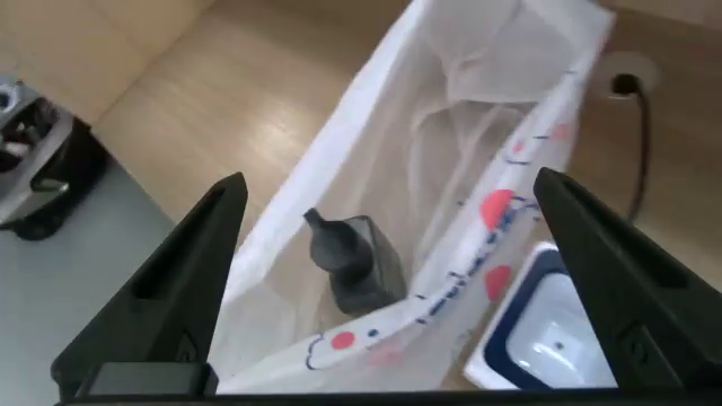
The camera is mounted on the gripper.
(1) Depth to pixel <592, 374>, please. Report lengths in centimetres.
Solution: 21.2 cm.
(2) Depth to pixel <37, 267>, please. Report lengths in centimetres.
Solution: 136.8 cm.
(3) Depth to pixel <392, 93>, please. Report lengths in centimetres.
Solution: 27.8 cm.
